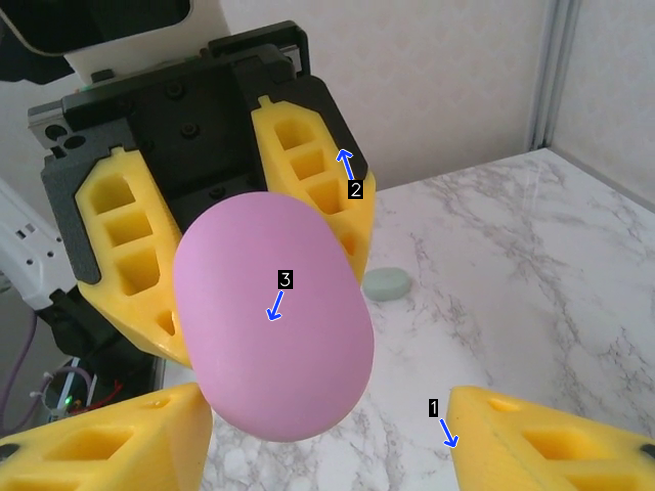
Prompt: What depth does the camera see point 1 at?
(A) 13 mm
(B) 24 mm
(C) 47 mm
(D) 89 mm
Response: D

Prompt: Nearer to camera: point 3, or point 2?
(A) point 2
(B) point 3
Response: B

